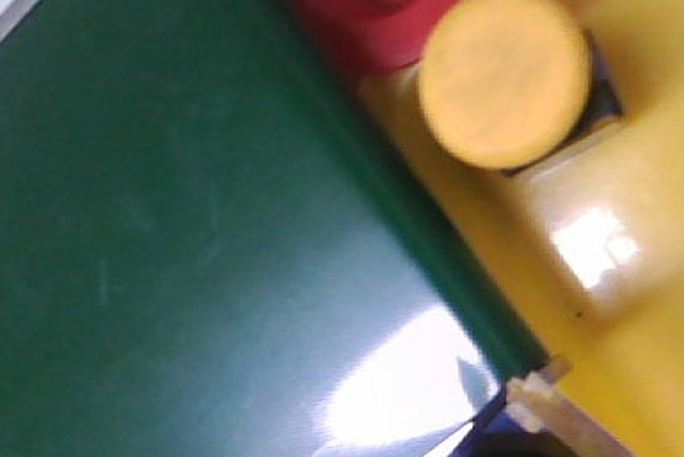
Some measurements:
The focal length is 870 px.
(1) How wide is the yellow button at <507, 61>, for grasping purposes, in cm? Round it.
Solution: 4
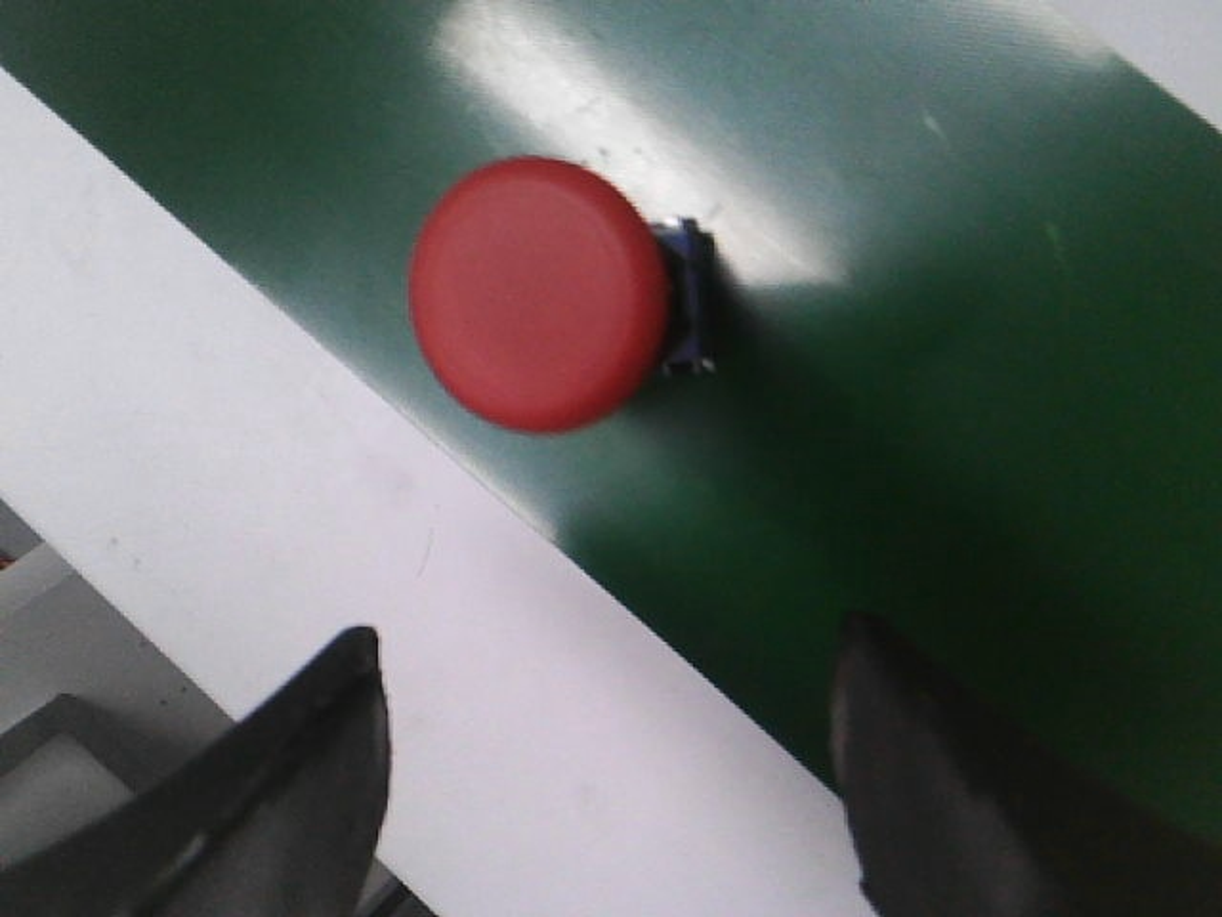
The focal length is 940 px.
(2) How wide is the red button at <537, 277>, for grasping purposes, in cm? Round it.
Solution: 4
